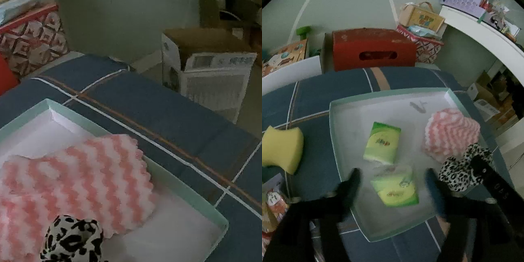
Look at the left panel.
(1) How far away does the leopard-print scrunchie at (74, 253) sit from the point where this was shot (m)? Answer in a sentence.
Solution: From the lens, the leopard-print scrunchie at (74, 253) is about 0.096 m away.
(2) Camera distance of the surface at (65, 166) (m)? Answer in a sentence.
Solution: Looking through the camera, the surface at (65, 166) is about 0.168 m away.
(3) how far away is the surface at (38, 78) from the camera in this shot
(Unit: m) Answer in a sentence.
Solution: From the viewpoint of this photo, the surface at (38, 78) is 0.383 m away.
